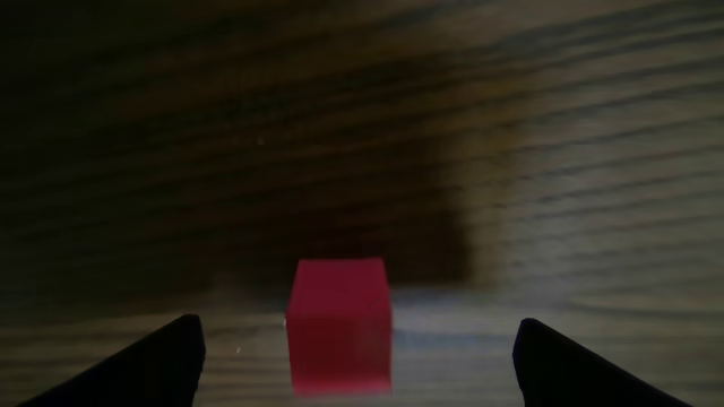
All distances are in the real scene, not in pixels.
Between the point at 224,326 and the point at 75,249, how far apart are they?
50 millimetres

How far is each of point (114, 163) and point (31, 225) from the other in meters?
0.034

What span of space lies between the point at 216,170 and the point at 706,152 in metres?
0.140

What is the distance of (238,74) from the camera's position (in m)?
0.094

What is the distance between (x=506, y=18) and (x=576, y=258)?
75mm

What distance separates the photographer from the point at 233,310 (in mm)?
118

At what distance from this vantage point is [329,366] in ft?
0.300

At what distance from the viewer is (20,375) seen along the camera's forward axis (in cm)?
12.7

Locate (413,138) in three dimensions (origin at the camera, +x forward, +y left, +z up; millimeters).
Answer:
(100, -16, 18)

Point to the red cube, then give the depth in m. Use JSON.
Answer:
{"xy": [338, 323], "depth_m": 0.088}

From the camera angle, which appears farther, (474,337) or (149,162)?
(474,337)

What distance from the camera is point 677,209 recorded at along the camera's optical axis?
110 mm

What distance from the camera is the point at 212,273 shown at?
113mm

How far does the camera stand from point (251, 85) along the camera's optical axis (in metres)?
0.095

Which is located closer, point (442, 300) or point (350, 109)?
point (350, 109)

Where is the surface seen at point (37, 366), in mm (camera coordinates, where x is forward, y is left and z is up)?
(126, 109, -56)

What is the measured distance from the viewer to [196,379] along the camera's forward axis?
0.097m
